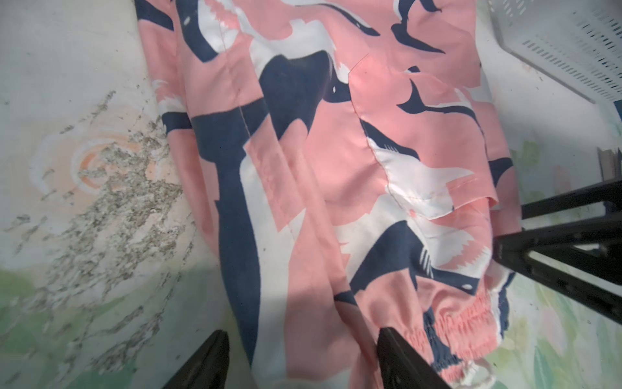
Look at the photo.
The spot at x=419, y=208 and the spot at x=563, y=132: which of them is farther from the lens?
the spot at x=563, y=132

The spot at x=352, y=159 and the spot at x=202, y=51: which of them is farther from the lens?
the spot at x=352, y=159

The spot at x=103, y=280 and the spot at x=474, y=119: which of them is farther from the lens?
the spot at x=474, y=119

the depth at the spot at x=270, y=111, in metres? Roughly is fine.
about 0.12 metres

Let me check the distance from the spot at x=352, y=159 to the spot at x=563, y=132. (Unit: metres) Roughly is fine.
about 0.39 metres

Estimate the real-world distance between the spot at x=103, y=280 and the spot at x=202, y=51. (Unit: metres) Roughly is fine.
about 0.11 metres

